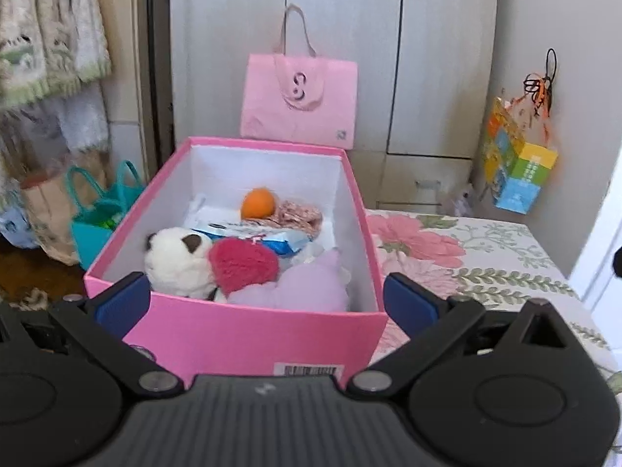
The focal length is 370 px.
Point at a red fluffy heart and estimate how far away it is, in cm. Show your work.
Location: (243, 262)
Opposite edges: (212, 271), (274, 252)
Size in the image = √((274 − 212)² + (271 − 252)²) = 65 px
Real size ≈ 5.8 cm
Depth = focal length × real size / size in the image = 370 × 5.8 / 65 = 33.0 cm
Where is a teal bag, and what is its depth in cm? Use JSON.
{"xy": [102, 211], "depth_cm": 110.4}
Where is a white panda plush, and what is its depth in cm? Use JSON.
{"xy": [177, 257], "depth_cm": 32.1}
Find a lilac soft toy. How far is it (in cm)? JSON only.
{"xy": [302, 287], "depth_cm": 28.3}
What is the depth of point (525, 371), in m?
0.052
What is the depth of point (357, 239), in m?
0.326
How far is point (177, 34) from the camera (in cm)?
102.3
